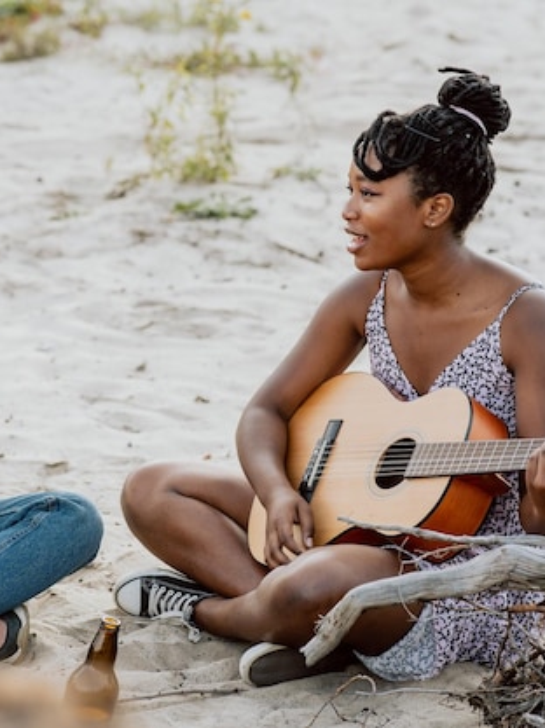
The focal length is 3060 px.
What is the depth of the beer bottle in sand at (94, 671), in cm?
675.7
